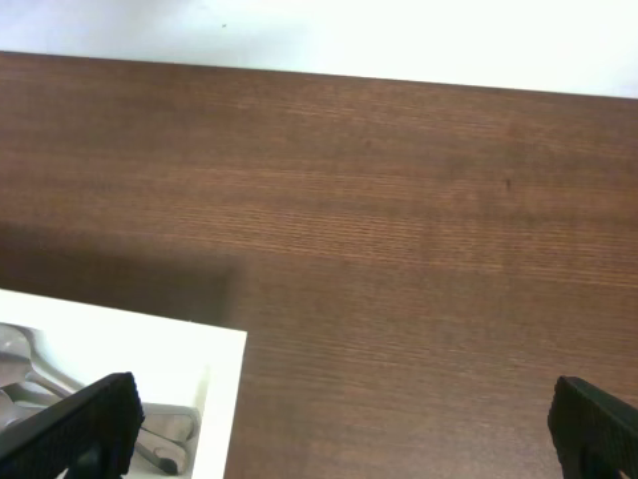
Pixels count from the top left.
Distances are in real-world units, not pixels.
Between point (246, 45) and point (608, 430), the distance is 33.6 centimetres.
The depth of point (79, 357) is 32.6 centimetres.
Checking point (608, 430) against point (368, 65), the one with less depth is point (608, 430).
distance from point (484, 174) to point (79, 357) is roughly 33.3 centimetres
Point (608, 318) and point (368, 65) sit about 25.7 centimetres from each other.
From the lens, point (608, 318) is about 29.5 centimetres away.
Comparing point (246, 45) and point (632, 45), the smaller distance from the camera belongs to point (632, 45).
